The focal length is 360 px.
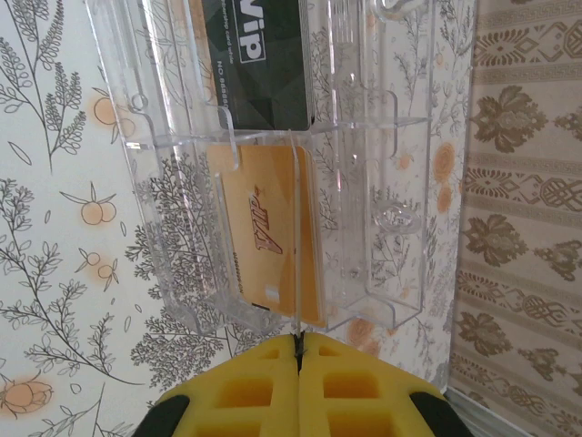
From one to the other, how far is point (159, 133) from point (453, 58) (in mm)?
279

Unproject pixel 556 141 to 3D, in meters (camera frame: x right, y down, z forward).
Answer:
(0.258, -0.075, 0.344)

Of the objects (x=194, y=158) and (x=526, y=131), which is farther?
(x=526, y=131)

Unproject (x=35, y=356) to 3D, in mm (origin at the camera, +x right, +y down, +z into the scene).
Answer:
(-122, 65, 166)

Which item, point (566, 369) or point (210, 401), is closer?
point (210, 401)

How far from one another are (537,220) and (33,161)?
0.441 metres

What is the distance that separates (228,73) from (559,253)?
393mm

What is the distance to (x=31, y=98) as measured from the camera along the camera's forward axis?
0.469 ft

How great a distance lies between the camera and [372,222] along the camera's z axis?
304mm

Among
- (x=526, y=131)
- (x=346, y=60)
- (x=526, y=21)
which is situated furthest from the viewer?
(x=526, y=131)

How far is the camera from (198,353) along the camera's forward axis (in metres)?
0.224

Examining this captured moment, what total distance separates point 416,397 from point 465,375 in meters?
0.559

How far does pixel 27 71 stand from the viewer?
0.140 metres

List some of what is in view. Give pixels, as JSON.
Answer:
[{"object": "clear plastic tray", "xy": [382, 274]}]

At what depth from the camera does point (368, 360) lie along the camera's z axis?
0.244 ft

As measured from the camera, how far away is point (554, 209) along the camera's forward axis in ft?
1.196

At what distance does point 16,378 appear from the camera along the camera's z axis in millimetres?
163

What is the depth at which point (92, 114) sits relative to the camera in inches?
6.20
